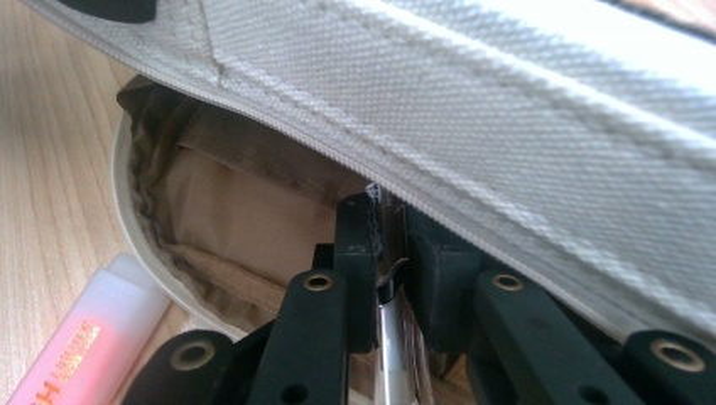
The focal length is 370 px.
What is the range offset of the surface at (456, 248) behind the surface at (541, 78)? It's 25 mm deeper.
how far away is the surface at (31, 323) from the surface at (456, 248) My estimate is 146 mm.
Along the viewing direction, how far away is the surface at (306, 179)? Roughly 130 mm from the viewpoint.
Where along the depth axis is the surface at (76, 358), counting from the camera? Somewhere near 107 mm.
how far is the surface at (306, 179) from the surface at (76, 358) in real life About 87 mm apart.
depth from camera for the surface at (433, 270) 73 mm.
Where along the depth axis is the surface at (56, 81), counting from the camera? Its depth is about 169 mm.
